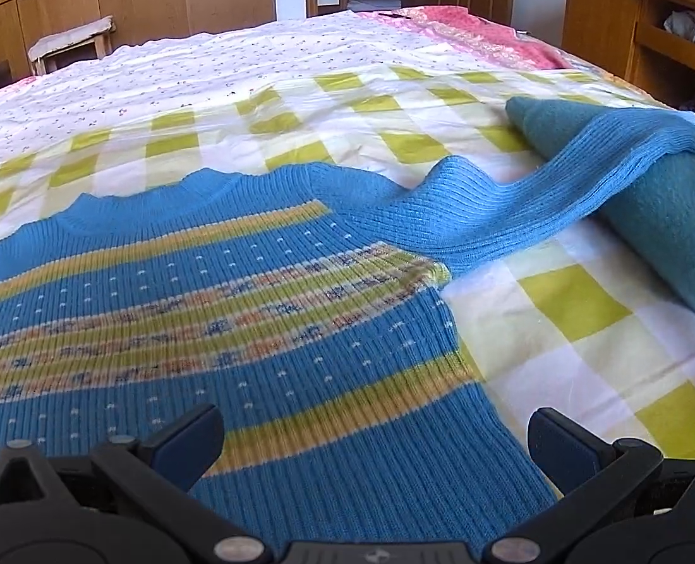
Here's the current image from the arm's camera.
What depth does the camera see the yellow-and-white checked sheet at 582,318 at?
Approximately 25.5 cm.

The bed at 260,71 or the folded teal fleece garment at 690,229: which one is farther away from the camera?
The bed.

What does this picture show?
A blue ribbed sweater with coloured bands lies spread out on a bed with a checked sheet, with black gripper jaws at the bottom edge.

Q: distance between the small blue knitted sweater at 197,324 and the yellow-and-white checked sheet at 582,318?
Approximately 22.5 cm.

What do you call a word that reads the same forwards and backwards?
A palindrome

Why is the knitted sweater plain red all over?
It isn't plain red; the sweater is mostly blue with patterned bands across it.

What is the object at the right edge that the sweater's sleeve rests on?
A teal, fuzzy-looking fabric bundle

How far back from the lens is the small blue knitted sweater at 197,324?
Approximately 25.8 cm.

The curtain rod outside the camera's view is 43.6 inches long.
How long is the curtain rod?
The curtain rod is 43.6 inches long.

